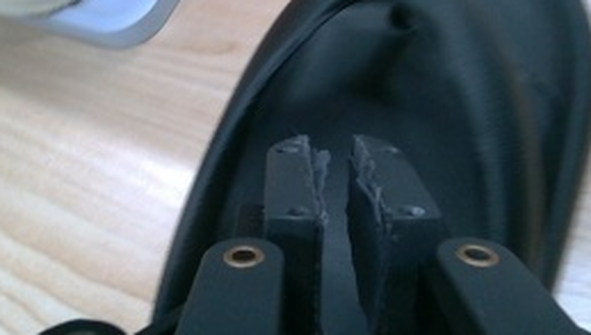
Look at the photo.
The small grey shoe rack at x=106, y=10 sits 228 millimetres from the camera.
Looking at the surface at x=509, y=290 and the surface at x=39, y=115, the camera sits closer to the surface at x=509, y=290.
Checking the surface at x=101, y=99 against the surface at x=284, y=244, the one with less depth is the surface at x=284, y=244.
